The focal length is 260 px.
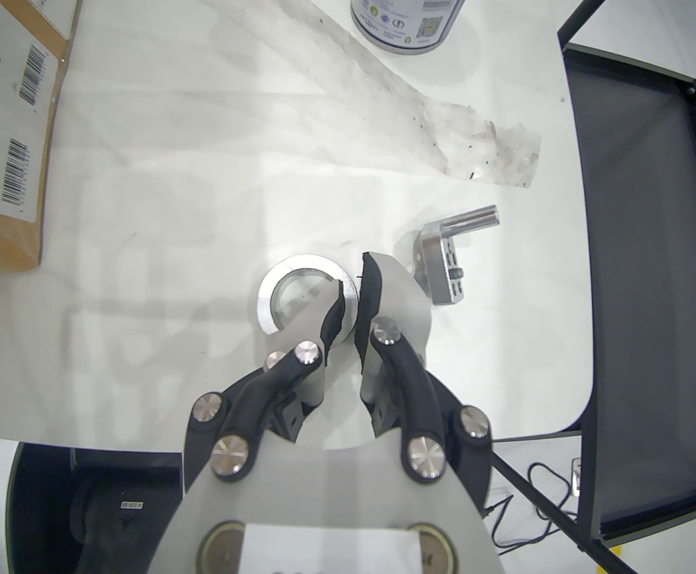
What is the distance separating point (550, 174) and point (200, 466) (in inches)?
8.61

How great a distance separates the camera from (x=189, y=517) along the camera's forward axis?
0.160 feet

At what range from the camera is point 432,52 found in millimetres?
152

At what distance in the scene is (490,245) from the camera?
14.8 cm

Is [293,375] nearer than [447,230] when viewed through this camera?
Yes

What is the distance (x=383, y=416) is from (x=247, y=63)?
0.631 ft

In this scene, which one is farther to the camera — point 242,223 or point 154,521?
point 154,521

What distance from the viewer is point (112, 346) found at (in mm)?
132

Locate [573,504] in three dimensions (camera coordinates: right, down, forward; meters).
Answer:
(0.761, 0.732, 0.725)

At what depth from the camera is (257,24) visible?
147 millimetres

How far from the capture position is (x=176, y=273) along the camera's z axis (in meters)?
0.136

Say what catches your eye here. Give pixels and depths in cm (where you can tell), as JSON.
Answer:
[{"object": "bracket", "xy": [440, 266], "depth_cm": 12.3}, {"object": "metal ring", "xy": [268, 295]}]

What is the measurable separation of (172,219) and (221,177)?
3.4 centimetres

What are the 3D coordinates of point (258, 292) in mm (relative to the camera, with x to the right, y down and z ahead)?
(-42, 8, 138)

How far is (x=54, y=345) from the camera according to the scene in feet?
0.425

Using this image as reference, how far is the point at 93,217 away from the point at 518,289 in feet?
0.794

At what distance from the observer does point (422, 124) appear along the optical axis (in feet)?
0.486

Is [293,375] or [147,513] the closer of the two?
[293,375]
